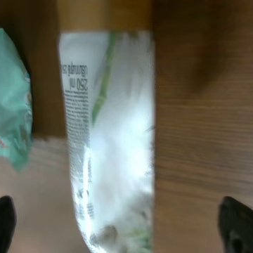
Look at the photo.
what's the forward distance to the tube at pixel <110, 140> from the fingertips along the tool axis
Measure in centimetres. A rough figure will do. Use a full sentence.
Depth-wise, along the approach, the tube at pixel <110, 140> lies in front of the fingers by 2 centimetres.
